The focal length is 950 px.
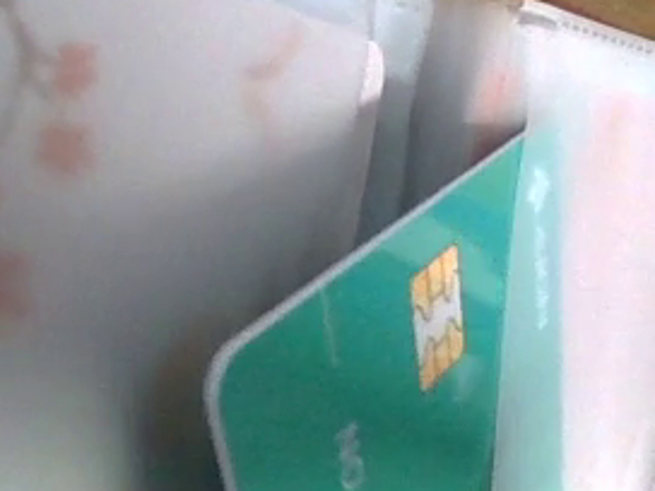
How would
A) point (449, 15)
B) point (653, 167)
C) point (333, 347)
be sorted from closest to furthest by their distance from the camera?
point (333, 347) < point (449, 15) < point (653, 167)

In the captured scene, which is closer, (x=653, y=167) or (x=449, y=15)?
(x=449, y=15)

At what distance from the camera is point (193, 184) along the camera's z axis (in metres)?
0.078

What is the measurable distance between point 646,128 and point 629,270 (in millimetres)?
18

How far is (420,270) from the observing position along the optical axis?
0.249ft

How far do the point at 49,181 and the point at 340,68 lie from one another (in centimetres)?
2.7

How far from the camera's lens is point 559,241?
0.099 meters

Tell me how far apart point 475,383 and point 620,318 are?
0.036 metres

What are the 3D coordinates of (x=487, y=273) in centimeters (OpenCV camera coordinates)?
(1.5, 0.3, 8.6)

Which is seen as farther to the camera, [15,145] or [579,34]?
[579,34]

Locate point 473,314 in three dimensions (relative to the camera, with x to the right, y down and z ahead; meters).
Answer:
(0.013, 0.006, 0.085)

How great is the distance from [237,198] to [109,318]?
1.4cm

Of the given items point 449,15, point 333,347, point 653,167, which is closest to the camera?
point 333,347

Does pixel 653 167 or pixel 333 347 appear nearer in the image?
pixel 333 347

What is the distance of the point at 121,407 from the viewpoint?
0.251ft

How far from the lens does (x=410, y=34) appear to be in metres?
0.090

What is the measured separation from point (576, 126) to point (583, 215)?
0.034 ft

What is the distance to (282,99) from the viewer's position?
0.081 m

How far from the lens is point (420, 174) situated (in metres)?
0.090

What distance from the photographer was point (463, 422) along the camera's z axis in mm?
86

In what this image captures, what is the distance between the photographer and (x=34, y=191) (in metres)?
0.071

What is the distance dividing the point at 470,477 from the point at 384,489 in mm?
16

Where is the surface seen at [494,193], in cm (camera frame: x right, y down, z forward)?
(1.5, -0.5, 8.5)
